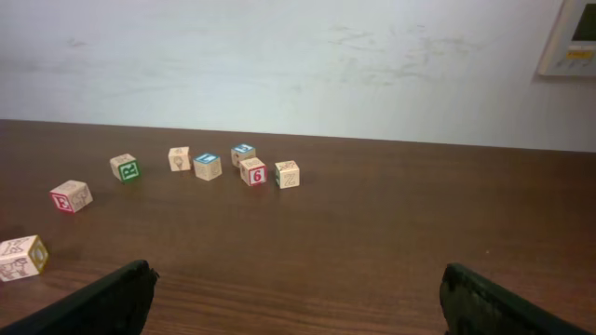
> Tell me whether the dog block at (179, 157) is left or right of the end effector.
Left
> The bird block at (253, 168) within 200 mm of the fingers' ends?
No
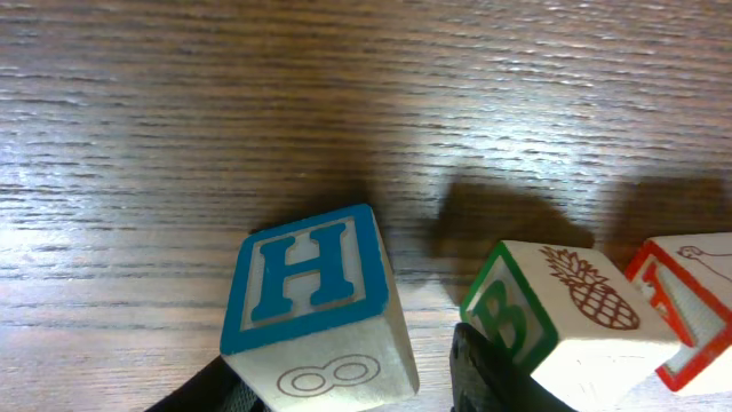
> Tell me whether the pineapple block at (553, 303) is left or right of the end effector.
Right
> The dog cube at (316, 348) within 20 mm of the fingers' ends?
No
